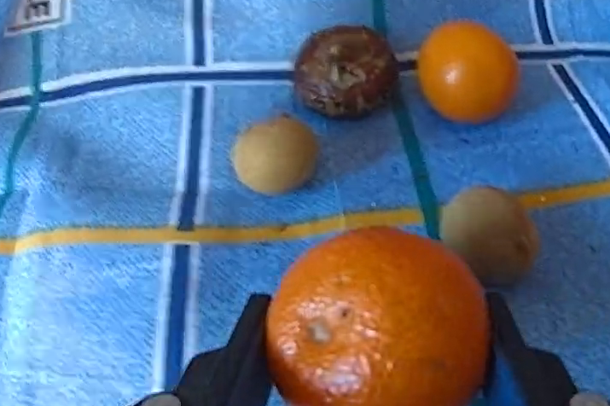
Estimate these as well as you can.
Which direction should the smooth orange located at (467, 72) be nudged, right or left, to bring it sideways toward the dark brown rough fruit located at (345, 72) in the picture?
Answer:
left
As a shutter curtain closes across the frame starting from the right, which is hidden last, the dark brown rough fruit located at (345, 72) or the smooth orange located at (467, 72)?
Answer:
the dark brown rough fruit
